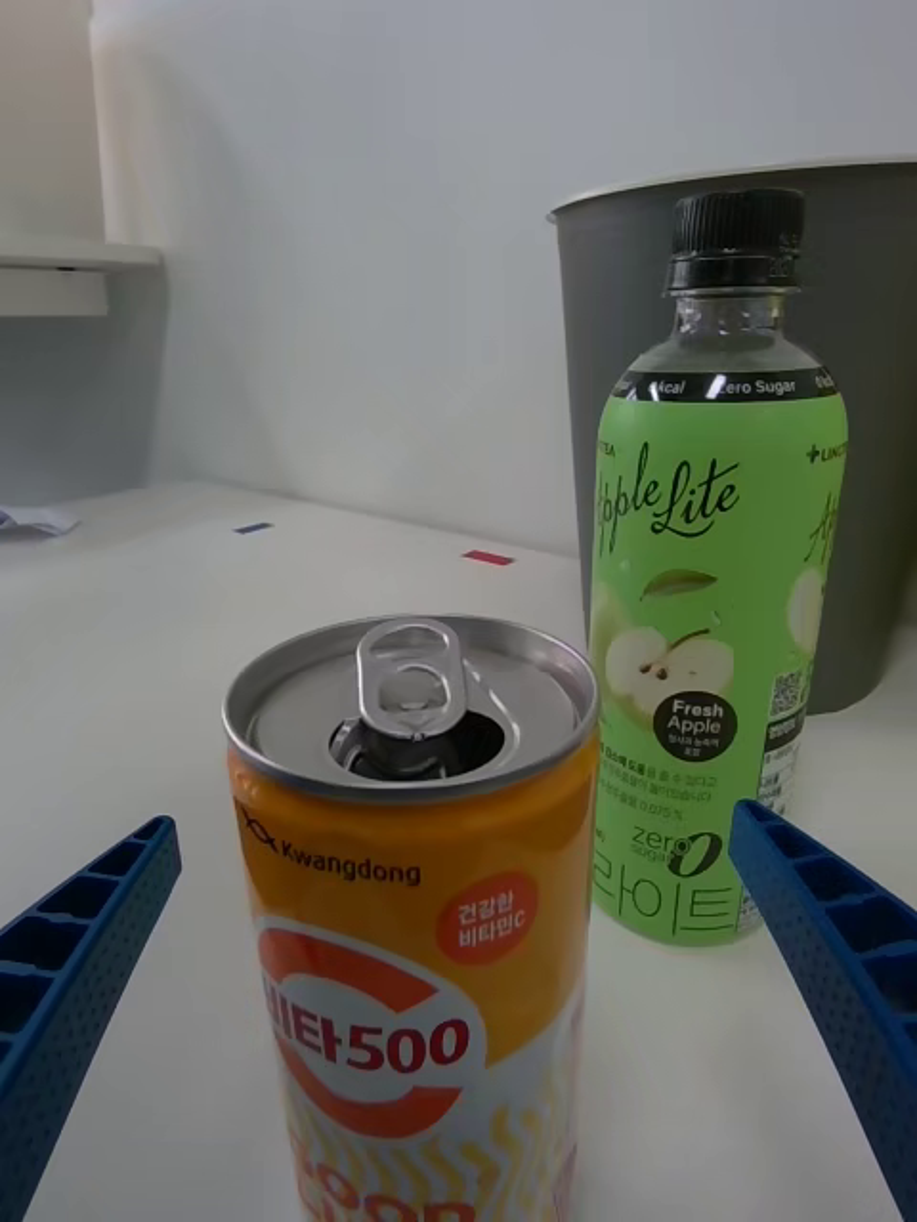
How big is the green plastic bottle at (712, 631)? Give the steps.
Physical span: about 20.4 cm
Opposite edges: (697, 945), (734, 192)
Span in pixels = sqrt((734 - 697)^2 + (945 - 192)^2) = 754 px
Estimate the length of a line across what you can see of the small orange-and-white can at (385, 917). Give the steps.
Physical span: about 4.7 cm
Opposite edges: (253, 917), (587, 917)
Span in pixels = 587 - 253 = 334 px
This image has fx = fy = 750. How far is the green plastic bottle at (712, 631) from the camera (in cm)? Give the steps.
Depth = focal length * physical span / span in pixels = 750 * 20.4 / 754 = 20.3 cm
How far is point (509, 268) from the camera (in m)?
0.572
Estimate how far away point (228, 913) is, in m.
0.246
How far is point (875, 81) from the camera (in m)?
0.394
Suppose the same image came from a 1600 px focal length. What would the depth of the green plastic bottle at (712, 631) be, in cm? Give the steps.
Depth = focal length * physical span / span in pixels = 1600 * 20.4 / 754 = 43.3 cm
